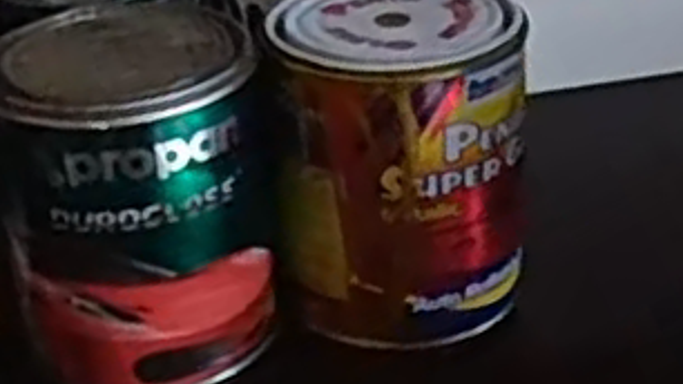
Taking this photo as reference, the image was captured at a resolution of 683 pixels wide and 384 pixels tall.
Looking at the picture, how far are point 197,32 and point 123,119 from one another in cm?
7.1

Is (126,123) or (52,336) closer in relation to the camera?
(126,123)

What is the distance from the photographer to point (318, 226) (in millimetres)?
529

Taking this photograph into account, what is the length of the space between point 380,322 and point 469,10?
0.135 m

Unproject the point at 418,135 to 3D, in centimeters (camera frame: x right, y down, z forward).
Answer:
(3.0, -2.2, 49.5)

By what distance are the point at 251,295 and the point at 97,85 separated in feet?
0.362

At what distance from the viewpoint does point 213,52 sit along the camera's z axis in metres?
0.505

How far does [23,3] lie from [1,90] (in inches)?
3.65

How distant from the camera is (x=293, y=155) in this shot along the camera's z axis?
51.9cm

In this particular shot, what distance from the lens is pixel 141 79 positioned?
0.480 m

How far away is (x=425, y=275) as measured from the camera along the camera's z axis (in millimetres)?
527

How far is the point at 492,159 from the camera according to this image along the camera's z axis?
0.514 meters

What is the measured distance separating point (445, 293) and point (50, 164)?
16.9cm

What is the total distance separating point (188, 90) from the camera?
478 millimetres

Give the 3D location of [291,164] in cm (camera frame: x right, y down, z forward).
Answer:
(-2.0, -1.1, 52.1)

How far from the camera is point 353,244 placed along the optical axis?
0.523 m

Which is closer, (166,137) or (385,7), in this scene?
(166,137)

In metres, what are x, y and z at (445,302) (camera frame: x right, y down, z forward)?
(0.043, 0.046, 0.535)

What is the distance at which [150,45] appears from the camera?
0.512m

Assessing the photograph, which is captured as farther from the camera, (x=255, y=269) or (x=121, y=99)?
(x=255, y=269)

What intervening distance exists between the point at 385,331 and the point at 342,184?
0.225ft
